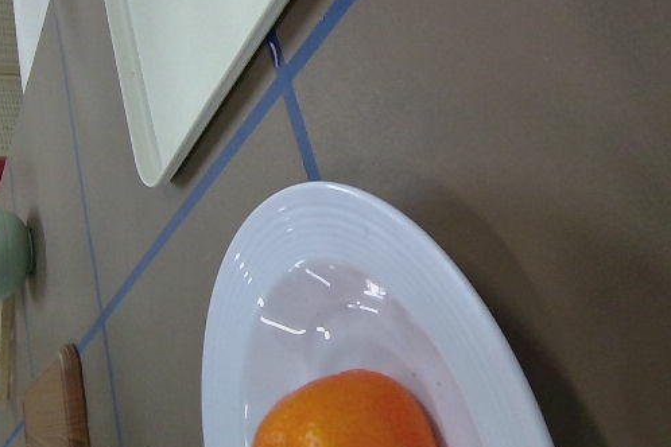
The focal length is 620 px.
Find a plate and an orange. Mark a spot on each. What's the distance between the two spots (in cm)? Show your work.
Plate: pixel (333, 286), depth: about 24.9 cm
Orange: pixel (352, 431), depth: about 20.3 cm
Gap in the image plane: about 4.0 cm
Depth gap = 24.9 - 20.3 = 4.6 cm
Distance = sqrt(gap in the image plane^2 + depth gap^2) = sqrt(4.0^2 + 4.6^2) = 6.1 cm
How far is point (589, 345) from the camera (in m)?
0.183
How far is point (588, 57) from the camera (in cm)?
18.2
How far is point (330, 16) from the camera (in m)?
0.284
